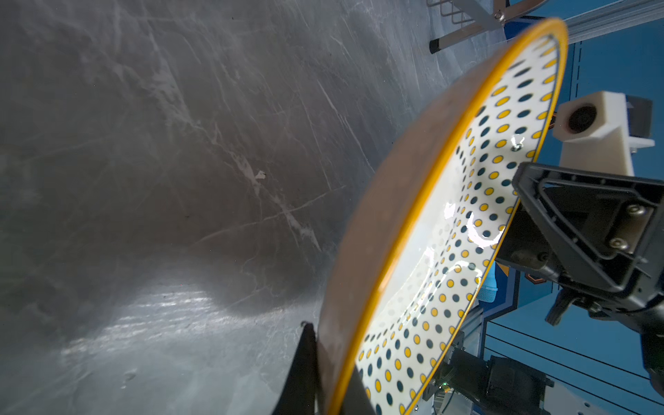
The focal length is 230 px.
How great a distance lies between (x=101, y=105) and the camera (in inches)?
4.23

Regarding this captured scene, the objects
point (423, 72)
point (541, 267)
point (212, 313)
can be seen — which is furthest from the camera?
point (423, 72)

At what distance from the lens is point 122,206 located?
115 mm

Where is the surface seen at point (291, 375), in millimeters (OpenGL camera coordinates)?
(-9, -46, -66)

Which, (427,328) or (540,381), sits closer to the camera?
(427,328)

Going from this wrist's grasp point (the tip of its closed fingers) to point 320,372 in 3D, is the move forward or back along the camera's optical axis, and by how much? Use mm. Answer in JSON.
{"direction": "back", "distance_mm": 25}

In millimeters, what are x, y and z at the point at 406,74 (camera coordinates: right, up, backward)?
(104, 151, -292)

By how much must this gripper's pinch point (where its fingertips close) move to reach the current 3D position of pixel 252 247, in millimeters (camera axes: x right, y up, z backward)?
(-49, 22, -69)

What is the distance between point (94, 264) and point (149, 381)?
0.225 feet

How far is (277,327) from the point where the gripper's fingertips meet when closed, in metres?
0.103

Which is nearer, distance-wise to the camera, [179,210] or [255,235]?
[179,210]

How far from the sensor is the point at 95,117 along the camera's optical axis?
0.106m

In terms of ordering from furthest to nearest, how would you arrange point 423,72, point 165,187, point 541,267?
point 423,72 → point 541,267 → point 165,187

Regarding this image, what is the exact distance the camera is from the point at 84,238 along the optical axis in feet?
0.350

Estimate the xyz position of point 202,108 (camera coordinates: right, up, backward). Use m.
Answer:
(-0.071, 0.052, -0.136)

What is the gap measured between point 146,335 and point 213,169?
0.303ft

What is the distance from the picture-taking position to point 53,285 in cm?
10.1

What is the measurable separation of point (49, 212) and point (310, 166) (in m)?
0.146

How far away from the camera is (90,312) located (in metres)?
0.110

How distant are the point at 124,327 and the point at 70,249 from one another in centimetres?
4.5

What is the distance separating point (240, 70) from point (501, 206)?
0.684 feet

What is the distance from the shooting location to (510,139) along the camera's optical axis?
0.142 m

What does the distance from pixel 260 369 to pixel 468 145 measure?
20.3 cm

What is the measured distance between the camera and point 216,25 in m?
0.138

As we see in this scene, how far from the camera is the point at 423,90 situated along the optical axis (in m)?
0.327

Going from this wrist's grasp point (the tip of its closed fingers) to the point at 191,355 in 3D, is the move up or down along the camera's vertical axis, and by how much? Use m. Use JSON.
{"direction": "down", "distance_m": 0.035}

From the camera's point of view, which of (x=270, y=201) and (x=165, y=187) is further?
(x=270, y=201)
